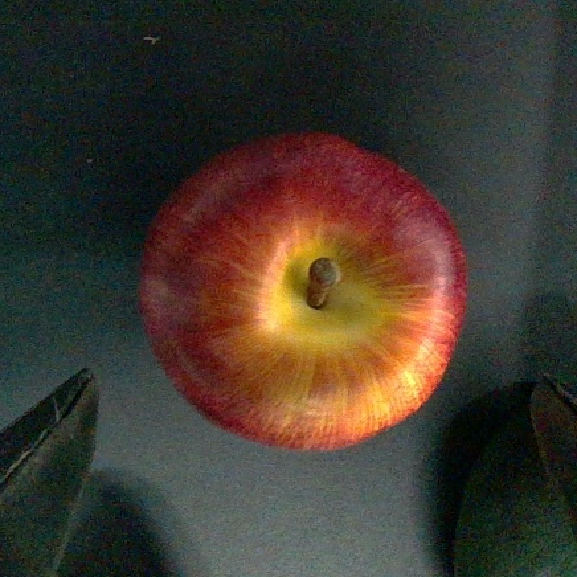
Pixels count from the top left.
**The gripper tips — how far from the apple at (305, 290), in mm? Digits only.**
22

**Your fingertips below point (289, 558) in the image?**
no

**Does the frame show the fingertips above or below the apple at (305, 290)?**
below

